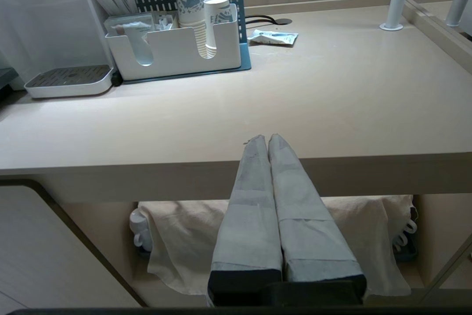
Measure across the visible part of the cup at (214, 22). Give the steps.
Real span ≈ 5.3 cm
Endpoints: (205, 23), (230, 21)
Span in the image = √((230 - 205)² + (23 - 21)²) = 25 px
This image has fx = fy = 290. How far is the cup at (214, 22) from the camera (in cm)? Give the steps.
Depth = focal length × real span / span in the image = 290 × 5.3 / 25 = 61.5 cm
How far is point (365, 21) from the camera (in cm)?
82.8
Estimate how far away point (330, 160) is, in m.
0.433
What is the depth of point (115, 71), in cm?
67.1
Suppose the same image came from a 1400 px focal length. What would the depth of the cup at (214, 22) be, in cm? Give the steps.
Depth = focal length × real span / span in the image = 1400 × 5.3 / 25 = 296.8 cm
